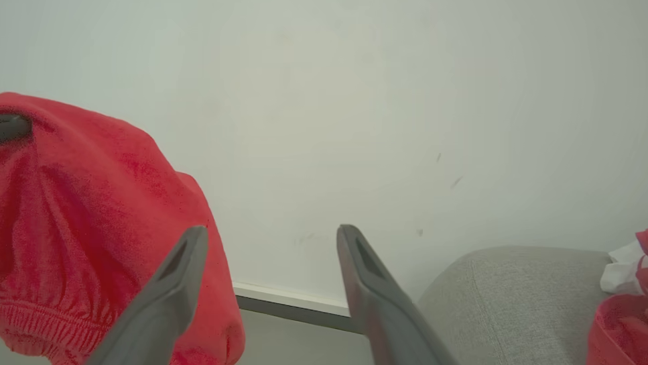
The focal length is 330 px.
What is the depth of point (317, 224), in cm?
56.3
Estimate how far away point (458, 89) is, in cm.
41.7
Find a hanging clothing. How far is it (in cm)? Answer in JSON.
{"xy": [76, 229], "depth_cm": 18.2}
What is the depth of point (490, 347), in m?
0.273
